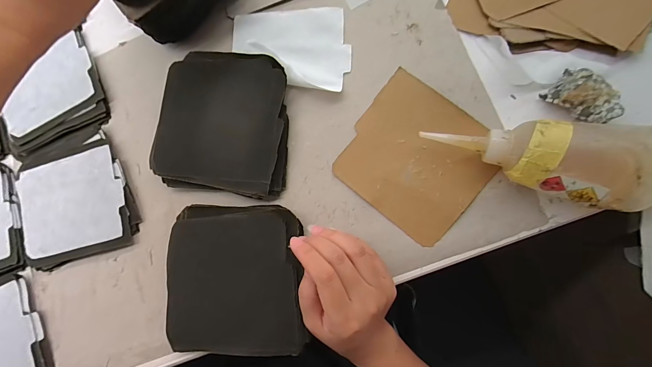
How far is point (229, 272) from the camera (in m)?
0.298
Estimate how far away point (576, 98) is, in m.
0.251
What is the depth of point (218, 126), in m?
0.318
